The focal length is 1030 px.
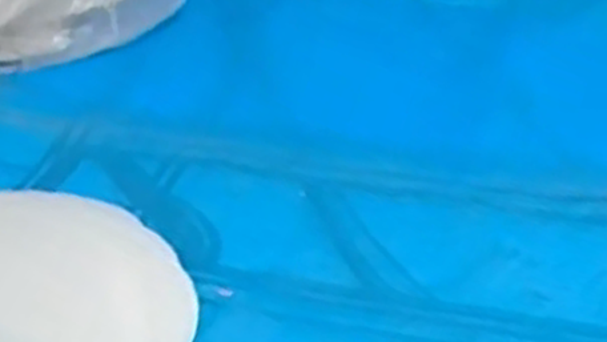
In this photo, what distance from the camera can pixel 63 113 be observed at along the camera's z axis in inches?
29.01

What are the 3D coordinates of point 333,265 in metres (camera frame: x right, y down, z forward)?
(0.017, 0.053, 0.581)

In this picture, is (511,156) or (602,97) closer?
(511,156)

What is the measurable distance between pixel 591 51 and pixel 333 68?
8.46 inches

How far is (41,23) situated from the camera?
30.93 inches

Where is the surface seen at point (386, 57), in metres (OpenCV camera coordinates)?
(0.066, -0.089, 0.819)

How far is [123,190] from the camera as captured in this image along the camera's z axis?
2.122 ft

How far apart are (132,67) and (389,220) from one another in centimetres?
26.5

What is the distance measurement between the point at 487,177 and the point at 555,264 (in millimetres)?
104

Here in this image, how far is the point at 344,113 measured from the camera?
0.748m

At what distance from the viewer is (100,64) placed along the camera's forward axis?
0.792 meters

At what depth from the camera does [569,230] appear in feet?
1.993

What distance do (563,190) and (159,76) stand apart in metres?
0.310

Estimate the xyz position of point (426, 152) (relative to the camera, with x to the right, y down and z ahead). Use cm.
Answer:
(8.3, -1.3, 70.0)

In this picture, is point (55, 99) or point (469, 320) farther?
point (55, 99)

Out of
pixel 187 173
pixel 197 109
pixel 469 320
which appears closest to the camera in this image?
pixel 469 320

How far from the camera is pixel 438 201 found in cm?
63.9

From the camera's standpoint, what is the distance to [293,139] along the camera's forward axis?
2.366ft

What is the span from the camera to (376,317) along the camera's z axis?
545 millimetres

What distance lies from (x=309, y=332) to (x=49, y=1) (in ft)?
1.254

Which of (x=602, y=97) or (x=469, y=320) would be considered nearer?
(x=469, y=320)

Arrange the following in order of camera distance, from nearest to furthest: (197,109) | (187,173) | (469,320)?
(469,320), (187,173), (197,109)

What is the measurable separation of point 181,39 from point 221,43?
32 millimetres
